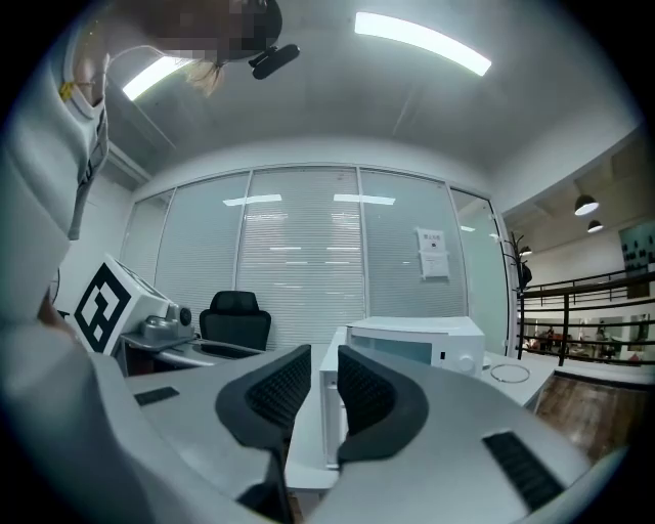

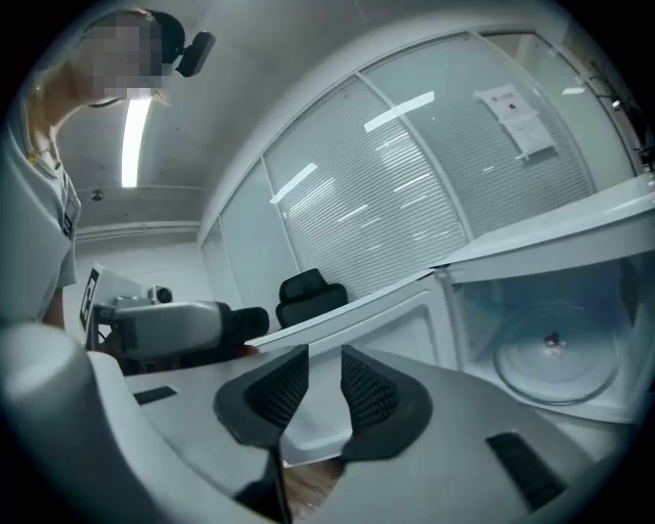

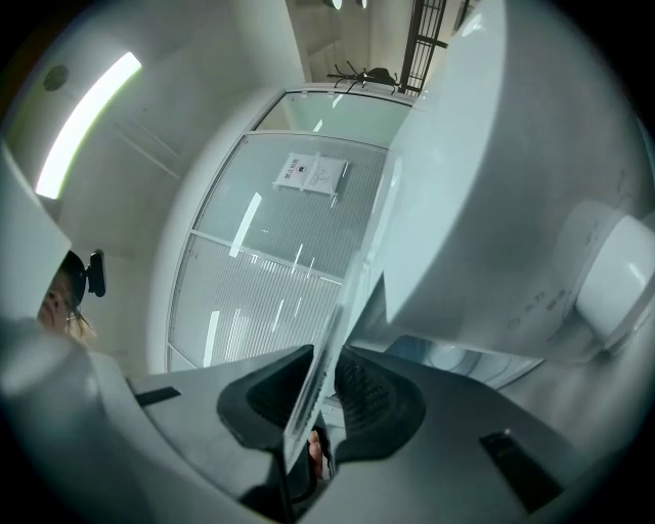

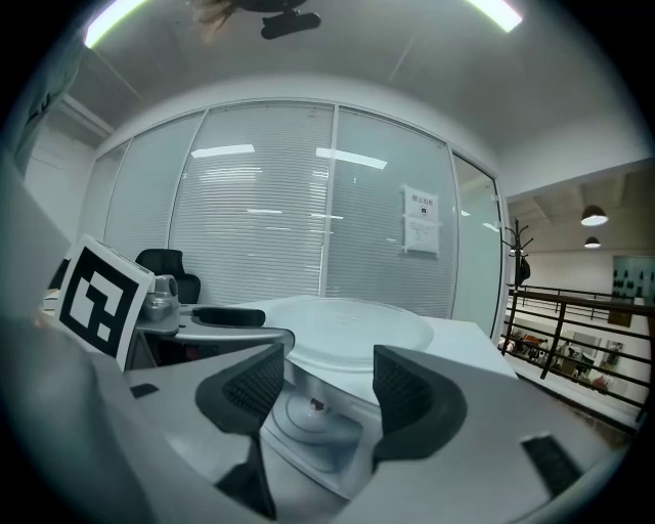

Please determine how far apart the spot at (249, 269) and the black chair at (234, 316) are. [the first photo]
15.2 inches
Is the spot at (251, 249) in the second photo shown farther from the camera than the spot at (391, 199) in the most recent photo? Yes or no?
yes
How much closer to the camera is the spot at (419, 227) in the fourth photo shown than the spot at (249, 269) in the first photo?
8.3 inches
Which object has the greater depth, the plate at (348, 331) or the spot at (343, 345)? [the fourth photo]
the plate at (348, 331)
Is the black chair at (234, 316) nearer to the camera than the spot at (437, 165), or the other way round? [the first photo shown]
the black chair at (234, 316)
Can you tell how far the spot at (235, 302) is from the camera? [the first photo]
38.8 inches
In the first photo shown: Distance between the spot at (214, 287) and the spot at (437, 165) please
106.0 inches
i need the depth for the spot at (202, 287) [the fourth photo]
31.0 inches
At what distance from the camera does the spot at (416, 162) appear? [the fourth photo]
37.7 inches
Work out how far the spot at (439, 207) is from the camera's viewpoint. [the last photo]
38.6 inches
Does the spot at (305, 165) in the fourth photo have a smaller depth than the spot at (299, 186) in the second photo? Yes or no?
yes
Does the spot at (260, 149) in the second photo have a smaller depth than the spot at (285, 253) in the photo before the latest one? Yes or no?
no
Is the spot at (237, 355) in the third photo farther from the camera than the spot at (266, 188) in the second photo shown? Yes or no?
no
